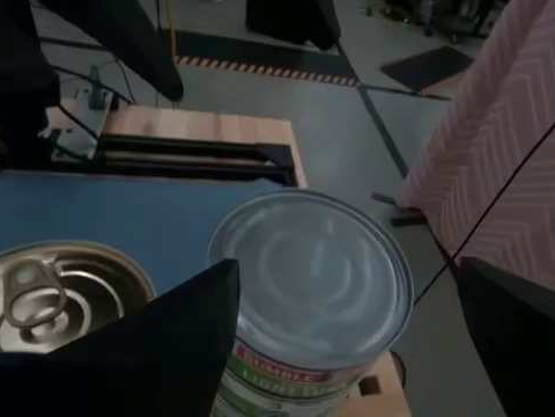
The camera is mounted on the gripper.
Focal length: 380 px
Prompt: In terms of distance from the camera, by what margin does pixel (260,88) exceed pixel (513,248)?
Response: 1.03 m.

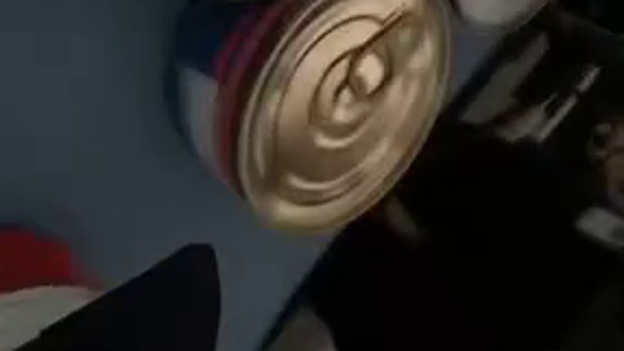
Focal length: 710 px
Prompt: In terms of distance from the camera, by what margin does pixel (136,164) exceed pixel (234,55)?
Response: 0.04 m.

